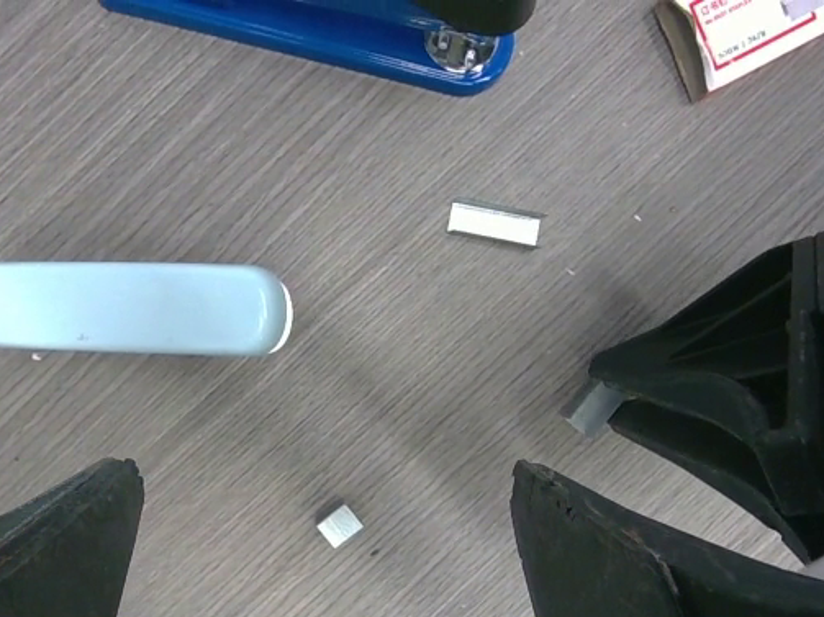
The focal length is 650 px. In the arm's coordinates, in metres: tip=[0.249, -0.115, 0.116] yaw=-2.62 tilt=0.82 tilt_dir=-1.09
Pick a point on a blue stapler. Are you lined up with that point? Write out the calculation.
Blue stapler: pixel (451, 48)
Where the gripper would land if lowered vertically: (313, 428)
Offset right in the picture ≈ 0.050 m
Offset up in the picture ≈ 0.141 m
Picture right, in the arm's axes = (cos(yaw), sin(yaw)) = (cos(-2.62), sin(-2.62)) = (-0.867, -0.498)
Picture up, in the arm's axes = (-sin(yaw), cos(yaw)) = (0.498, -0.867)
Move = offset right × picture right + offset up × picture up = 0.050 × (-0.867, -0.498) + 0.141 × (0.498, -0.867) = (0.027, -0.147) m
Goal = tip + move = (0.249, -0.115) + (0.027, -0.147) = (0.276, -0.262) m
Length of the move = √(0.027² + (-0.147)²) = 0.149 m
Lined up (within 0.02 m)? 0.149 ≥ 0.02, so no
